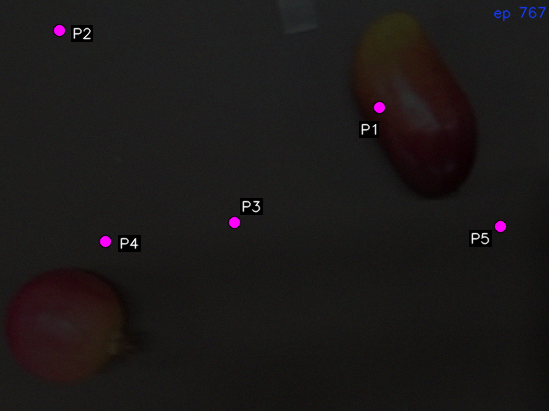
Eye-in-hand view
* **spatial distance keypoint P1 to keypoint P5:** 13.3 centimetres
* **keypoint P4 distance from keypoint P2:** 14.9 centimetres
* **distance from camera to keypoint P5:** 56.3 centimetres
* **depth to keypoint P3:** 57.7 centimetres
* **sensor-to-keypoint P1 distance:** 50.8 centimetres
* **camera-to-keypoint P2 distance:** 56.7 centimetres
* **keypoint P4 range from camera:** 58.7 centimetres
